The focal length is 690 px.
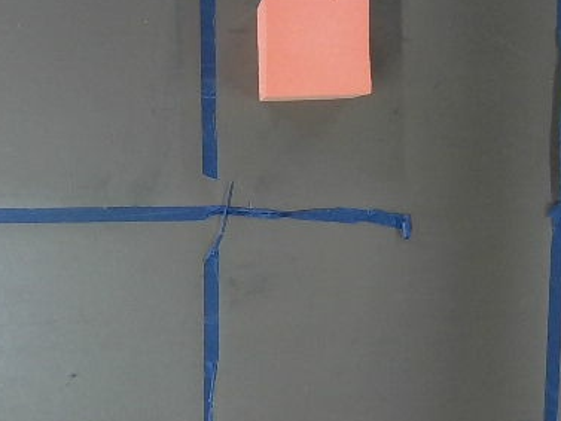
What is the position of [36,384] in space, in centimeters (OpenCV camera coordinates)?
(-16.5, 11.8, 46.4)

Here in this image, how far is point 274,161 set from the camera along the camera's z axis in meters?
0.461

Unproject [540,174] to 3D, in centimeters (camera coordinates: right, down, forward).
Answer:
(17.7, -2.4, 47.8)

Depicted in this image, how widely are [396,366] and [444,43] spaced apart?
0.728ft

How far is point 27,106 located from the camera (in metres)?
0.441

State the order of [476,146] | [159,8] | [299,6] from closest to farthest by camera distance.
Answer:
[299,6] → [159,8] → [476,146]

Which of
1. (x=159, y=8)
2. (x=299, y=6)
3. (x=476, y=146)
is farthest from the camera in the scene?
(x=476, y=146)

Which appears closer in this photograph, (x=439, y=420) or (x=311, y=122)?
(x=311, y=122)

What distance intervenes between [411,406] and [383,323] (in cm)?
6.3

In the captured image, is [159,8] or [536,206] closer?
[159,8]

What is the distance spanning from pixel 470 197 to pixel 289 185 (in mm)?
124

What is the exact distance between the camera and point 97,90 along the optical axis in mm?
444

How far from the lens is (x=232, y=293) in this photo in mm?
469

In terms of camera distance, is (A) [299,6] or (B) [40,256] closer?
(A) [299,6]

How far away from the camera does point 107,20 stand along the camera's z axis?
0.439m

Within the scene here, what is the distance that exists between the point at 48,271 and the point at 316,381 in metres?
0.197

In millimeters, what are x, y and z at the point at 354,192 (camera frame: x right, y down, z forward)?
(50, -12, 468)

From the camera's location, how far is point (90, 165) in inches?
17.69

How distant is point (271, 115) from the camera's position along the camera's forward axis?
457mm

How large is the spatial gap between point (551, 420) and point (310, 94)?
0.294 metres

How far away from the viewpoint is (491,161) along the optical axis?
474 millimetres

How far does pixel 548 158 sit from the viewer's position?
1.567ft

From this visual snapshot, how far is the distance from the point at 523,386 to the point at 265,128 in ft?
0.837
